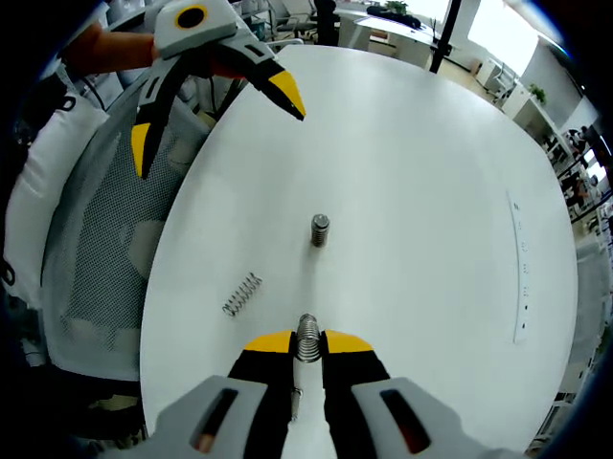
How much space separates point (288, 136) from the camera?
0.888ft

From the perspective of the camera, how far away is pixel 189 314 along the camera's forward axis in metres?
0.194

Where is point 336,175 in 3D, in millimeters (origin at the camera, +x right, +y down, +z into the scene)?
(34, -79, 248)

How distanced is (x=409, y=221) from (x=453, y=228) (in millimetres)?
74

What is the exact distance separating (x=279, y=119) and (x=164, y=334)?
35.6 centimetres

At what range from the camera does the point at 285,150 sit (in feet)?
0.858

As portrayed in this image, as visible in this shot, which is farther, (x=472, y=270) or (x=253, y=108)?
(x=253, y=108)

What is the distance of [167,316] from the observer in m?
0.191

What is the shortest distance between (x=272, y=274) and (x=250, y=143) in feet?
0.636

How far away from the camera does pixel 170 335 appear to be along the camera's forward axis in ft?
0.603

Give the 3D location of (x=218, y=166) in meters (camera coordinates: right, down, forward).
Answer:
(-0.130, -0.101, 0.255)

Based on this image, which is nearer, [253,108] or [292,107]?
[292,107]

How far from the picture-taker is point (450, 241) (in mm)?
220

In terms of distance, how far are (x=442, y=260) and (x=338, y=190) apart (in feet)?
0.519

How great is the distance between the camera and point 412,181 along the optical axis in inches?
9.73

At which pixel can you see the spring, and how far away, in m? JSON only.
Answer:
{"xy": [306, 337], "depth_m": 0.105}

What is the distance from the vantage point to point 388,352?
0.182 m

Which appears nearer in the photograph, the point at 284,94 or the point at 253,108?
the point at 284,94
